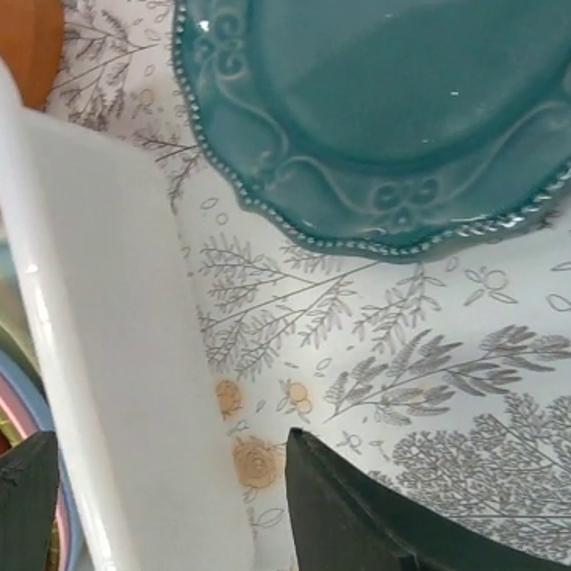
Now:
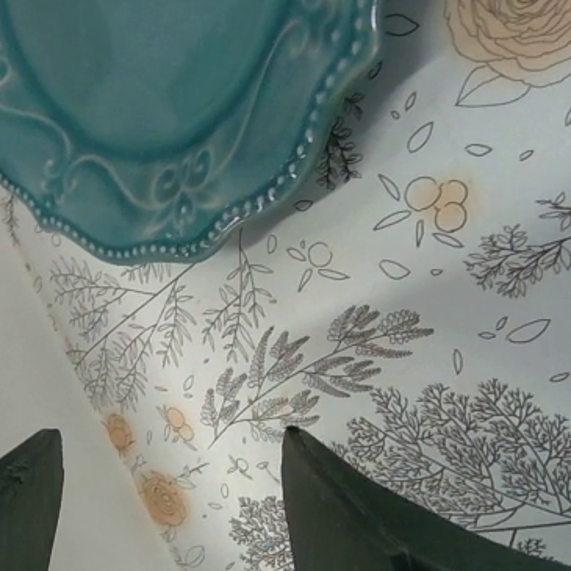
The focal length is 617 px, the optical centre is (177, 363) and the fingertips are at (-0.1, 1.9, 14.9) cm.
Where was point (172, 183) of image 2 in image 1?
[391, 197]
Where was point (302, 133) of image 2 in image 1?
[543, 187]
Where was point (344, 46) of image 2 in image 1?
out of view
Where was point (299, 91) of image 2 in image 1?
[550, 155]
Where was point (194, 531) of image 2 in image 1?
[278, 494]
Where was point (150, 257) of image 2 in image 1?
[354, 251]
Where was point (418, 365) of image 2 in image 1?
[556, 379]
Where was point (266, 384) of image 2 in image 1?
[405, 375]
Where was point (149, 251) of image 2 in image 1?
[356, 246]
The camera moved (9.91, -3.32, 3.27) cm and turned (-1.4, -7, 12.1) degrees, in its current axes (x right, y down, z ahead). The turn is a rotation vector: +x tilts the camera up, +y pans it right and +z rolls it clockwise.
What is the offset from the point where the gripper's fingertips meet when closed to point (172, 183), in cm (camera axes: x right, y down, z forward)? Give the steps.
Same point in image 1: (391, 197)
Lens distortion: small
Without the rotation = (391, 197) rotated by (1.4, 7, -12.1) degrees = (437, 120)
Parallax in x = 437 - 172 = 265 px
Pixels from centre = 437 - 177 = 260 px
Depth = (focal length * move right - pixels from centre * move ahead) / parallax = (617 * 9.91 - 260 * 3.27) / 265 = (6114.47 - 850.2) / 265 = 5264.27 / 265 = 19.9 cm
Right of the camera = (x - centre x) * depth / focal length = (172 - 177) * 19.9 / 617 = -0.2 cm
Down from the camera = (y - centre y) * depth / focal length = (183 - 363) * 19.9 / 617 = -5.8 cm
From the fingertips = (right, down, depth) - fingertips = (-0.2, -5.8, 19.9) - (-0.1, 1.9, 14.9) = (-0.1, -7.7, 5.0) cm
If I closed now, would that point be between the fingertips? no
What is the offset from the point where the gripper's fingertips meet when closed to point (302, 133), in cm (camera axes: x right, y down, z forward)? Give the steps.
Same point in image 1: (543, 187)
Lens distortion: small
Without the rotation = (543, 187) rotated by (1.4, 7, -12.1) degrees = (604, 67)
Parallax in x = 604 - 302 = 302 px
Pixels from centre = 604 - 177 = 427 px
Depth = (focal length * move right - pixels from centre * move ahead) / parallax = (617 * 9.91 - 427 * 3.27) / 302 = (6114.47 - 1396.29) / 302 = 4718.18 / 302 = 15.6 cm
Right of the camera = (x - centre x) * depth / focal length = (302 - 177) * 15.6 / 617 = 3.2 cm
Down from the camera = (y - centre y) * depth / focal length = (133 - 363) * 15.6 / 617 = -5.8 cm
From the fingertips = (right, down, depth) - fingertips = (3.2, -5.8, 15.6) - (-0.1, 1.9, 14.9) = (3.3, -7.7, 0.7) cm
If I closed now, would that point be between the fingertips? no
